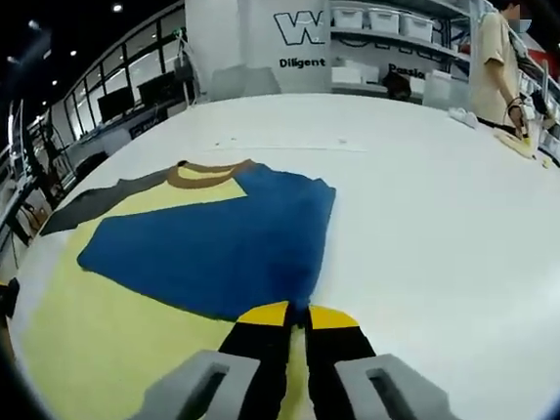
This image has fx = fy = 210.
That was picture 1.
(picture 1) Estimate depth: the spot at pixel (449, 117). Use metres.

0.539m.

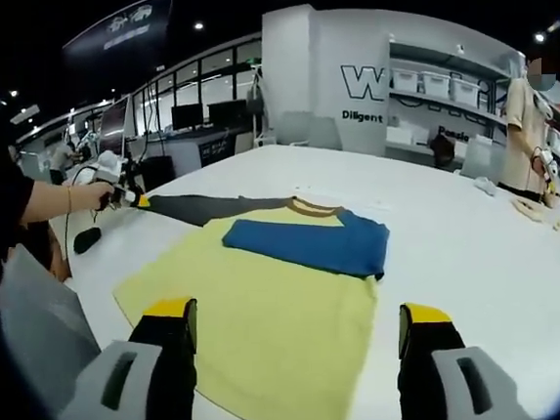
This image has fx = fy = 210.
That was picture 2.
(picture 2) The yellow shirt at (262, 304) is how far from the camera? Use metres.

Its depth is about 0.246m.

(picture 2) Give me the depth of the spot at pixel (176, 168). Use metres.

2.311m or so.

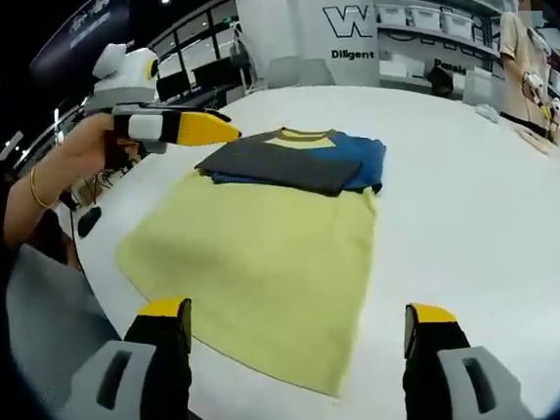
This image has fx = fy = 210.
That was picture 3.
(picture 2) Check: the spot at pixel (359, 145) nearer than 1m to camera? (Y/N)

N

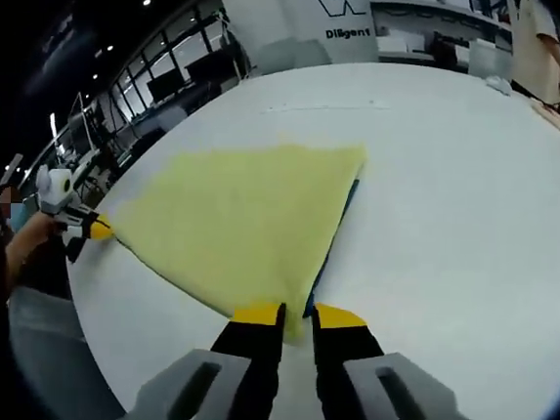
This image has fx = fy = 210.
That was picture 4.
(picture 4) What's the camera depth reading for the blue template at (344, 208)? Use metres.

The depth is 0.186m.

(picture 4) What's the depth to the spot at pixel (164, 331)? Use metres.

About 0.148m from the camera.

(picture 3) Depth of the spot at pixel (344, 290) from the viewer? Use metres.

0.170m.

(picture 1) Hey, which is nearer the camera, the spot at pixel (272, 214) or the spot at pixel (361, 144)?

The spot at pixel (272, 214) is closer to the camera.

